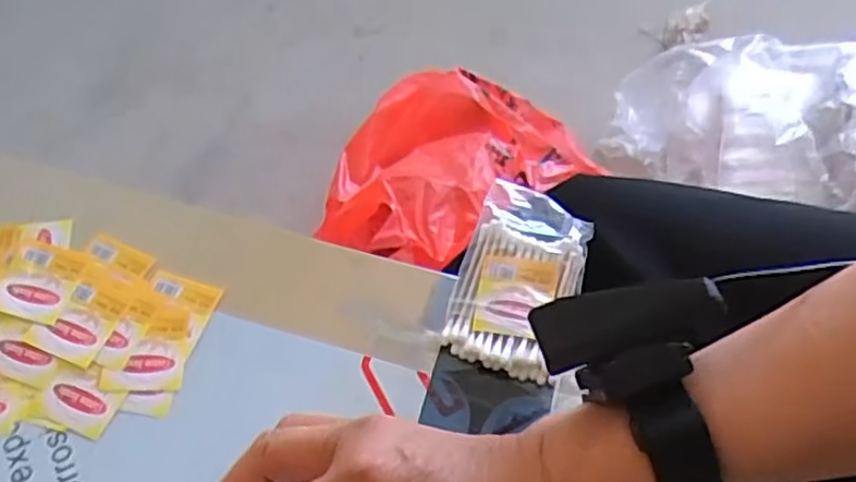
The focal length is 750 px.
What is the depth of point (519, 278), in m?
0.39
